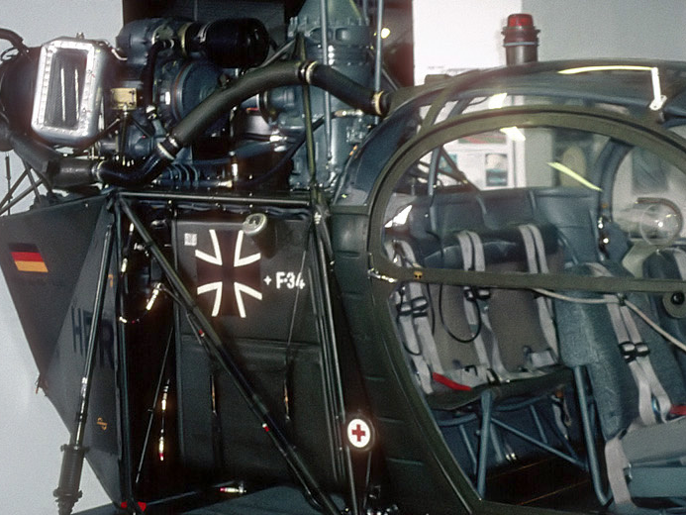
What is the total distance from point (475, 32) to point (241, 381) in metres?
4.83

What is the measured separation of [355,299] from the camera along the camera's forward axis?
3.78 meters

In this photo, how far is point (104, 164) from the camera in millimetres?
4340

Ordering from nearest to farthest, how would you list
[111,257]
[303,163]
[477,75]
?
[477,75], [111,257], [303,163]

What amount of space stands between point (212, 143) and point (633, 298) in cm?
175

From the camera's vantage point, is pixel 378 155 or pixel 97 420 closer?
pixel 378 155

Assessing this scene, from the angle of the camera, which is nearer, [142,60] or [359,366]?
[359,366]

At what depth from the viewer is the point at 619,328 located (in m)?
4.03

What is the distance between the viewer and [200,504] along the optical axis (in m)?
4.57

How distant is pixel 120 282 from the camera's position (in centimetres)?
444

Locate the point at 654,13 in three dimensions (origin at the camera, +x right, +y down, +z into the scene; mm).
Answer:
(2080, -1633, 8903)

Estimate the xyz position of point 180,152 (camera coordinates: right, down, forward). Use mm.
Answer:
(-487, -317, 4155)

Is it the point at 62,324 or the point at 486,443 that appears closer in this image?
the point at 486,443

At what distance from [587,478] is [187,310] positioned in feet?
4.38

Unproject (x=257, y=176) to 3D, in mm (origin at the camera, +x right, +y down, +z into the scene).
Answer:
(-293, -279, 4751)

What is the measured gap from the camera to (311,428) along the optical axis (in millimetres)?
4047

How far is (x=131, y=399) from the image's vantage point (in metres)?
4.58

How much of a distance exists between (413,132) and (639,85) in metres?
0.63

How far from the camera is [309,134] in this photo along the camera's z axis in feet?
12.9

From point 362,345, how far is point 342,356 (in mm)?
89

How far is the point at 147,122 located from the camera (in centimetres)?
469

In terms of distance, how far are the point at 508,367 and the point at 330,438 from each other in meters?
0.72

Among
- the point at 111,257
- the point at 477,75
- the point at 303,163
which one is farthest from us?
the point at 303,163
